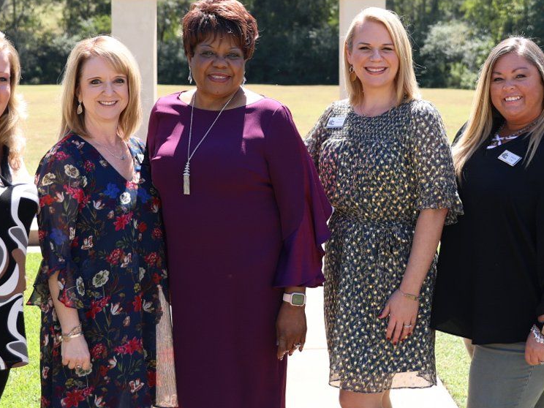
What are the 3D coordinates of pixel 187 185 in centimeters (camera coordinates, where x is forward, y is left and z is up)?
(306, 29, 6)

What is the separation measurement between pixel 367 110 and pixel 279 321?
0.86 metres

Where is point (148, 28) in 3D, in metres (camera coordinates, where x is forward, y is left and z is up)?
(10.95, 1.52, 2.16)

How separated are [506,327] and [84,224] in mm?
1472

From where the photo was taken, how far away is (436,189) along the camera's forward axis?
10.2 feet

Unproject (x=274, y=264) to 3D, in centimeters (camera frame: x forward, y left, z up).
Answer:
(313, -1, -21)

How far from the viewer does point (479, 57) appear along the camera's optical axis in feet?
115

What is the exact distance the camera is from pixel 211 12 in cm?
307

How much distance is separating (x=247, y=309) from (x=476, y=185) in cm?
92

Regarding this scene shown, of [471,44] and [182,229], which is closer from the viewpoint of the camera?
[182,229]

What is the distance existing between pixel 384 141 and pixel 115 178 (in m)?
0.97

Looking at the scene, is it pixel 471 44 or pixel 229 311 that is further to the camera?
pixel 471 44

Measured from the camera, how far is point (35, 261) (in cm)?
828

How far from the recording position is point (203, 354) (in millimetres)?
3163

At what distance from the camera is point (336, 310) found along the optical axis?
338cm

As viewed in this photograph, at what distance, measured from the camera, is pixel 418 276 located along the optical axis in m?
3.17

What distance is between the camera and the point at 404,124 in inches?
127

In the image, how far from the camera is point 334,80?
3564 cm

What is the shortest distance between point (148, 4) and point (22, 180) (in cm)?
840

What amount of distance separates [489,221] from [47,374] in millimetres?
1607
